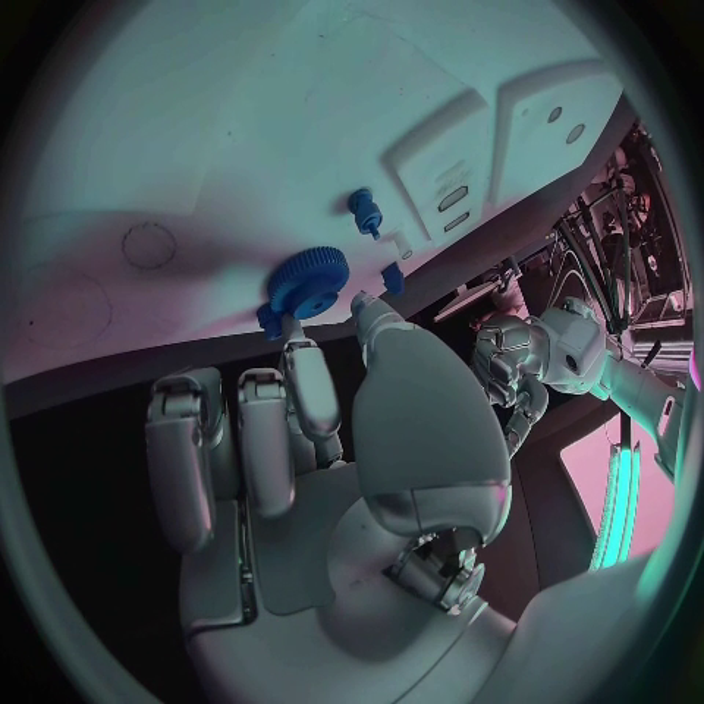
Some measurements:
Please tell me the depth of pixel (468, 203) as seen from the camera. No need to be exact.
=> 11 centimetres.
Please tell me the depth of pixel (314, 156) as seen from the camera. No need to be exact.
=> 6 centimetres.
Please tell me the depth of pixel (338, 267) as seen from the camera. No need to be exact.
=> 12 centimetres.
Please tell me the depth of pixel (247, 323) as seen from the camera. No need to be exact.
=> 15 centimetres.
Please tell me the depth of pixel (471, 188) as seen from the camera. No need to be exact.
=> 10 centimetres.
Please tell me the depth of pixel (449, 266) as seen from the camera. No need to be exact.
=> 29 centimetres.
